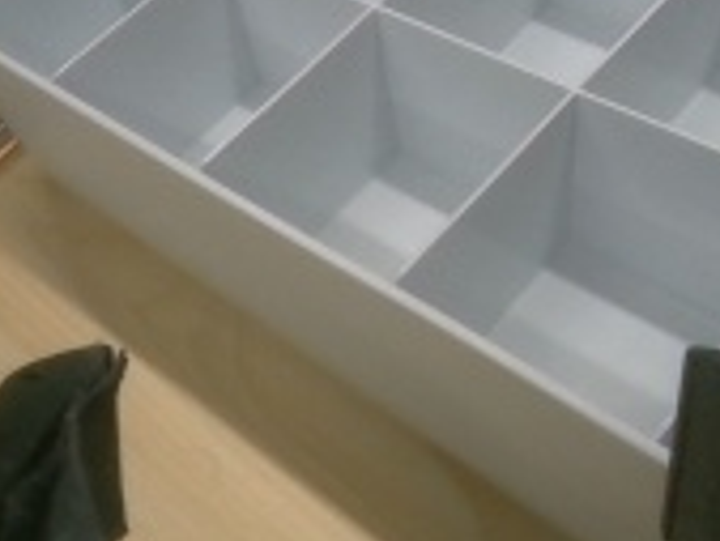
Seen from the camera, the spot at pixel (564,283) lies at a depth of 25 centimeters.
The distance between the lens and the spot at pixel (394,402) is 23 centimeters.
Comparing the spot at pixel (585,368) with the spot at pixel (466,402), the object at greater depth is the spot at pixel (585,368).
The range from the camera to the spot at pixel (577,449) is 16 centimeters.
